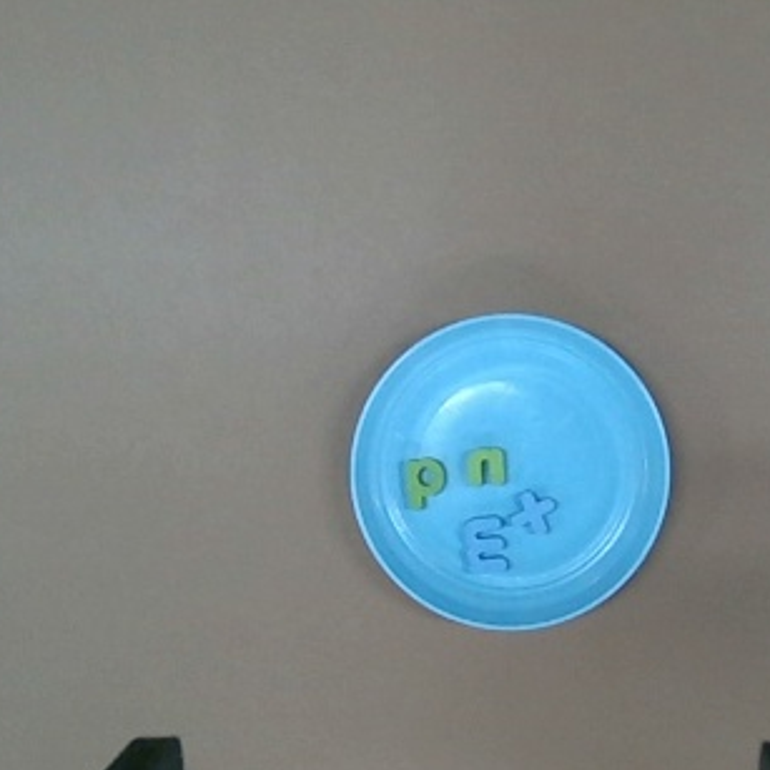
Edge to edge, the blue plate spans 19.9 centimetres.
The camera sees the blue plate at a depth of 62.9 centimetres.
